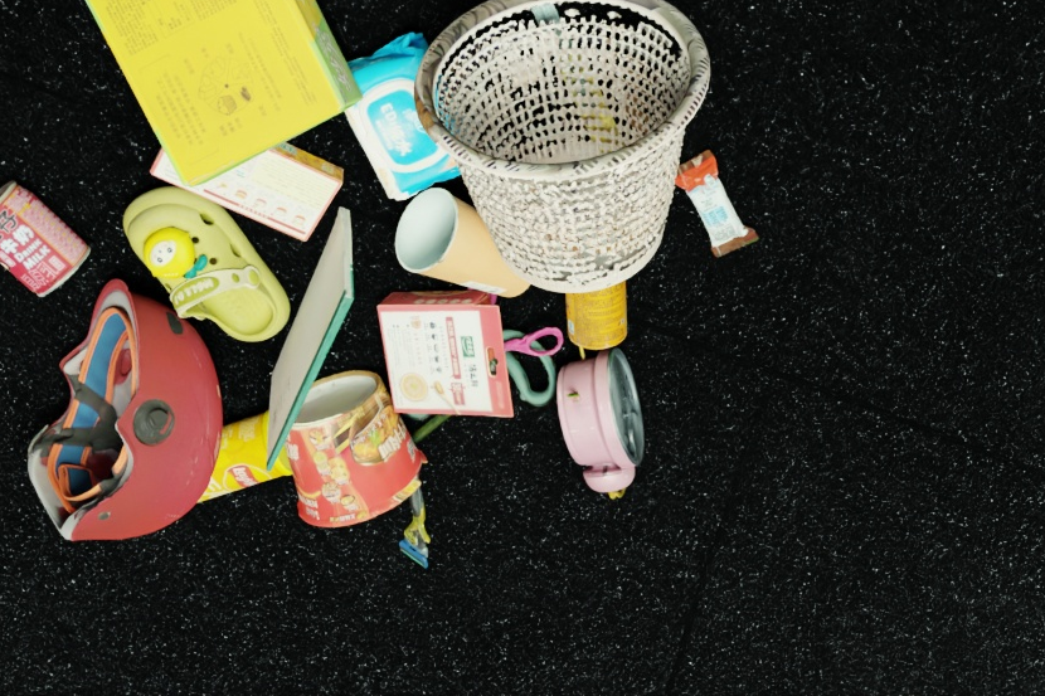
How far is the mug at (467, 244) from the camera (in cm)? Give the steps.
Edge pixels: (394, 246), (529, 284)
Real span ≈ 12.8 cm
Span in the image = √((529 − 394)² + (284 − 246)²) = 140 px
Focal length ≈ 1160 px
Depth = focal length × real span / span in the image = 1160 × 12.8 / 140 = 106.1 cm
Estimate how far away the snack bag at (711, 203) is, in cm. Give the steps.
Edge pixels: (690, 159), (739, 249)
Real span ≈ 9.5 cm
Span in the image = √((739 − 690)² + (249 − 159)²) = 102 px
Depth = focal length × real span / span in the image = 1160 × 9.5 / 102 = 108.0 cm
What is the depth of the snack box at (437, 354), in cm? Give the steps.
Edge pixels: (383, 352), (505, 352)
Real span ≈ 11.7 cm
Span in the image = 505 − 383 = 122 px
Depth = focal length × real span / span in the image = 1160 × 11.7 / 122 = 111.2 cm
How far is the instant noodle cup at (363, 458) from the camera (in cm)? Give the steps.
Edge pixels: (354, 369), (354, 524)
Real span ≈ 15.5 cm
Span in the image = 524 − 369 = 155 px
Depth = focal length × real span / span in the image = 1160 × 15.5 / 155 = 116.0 cm
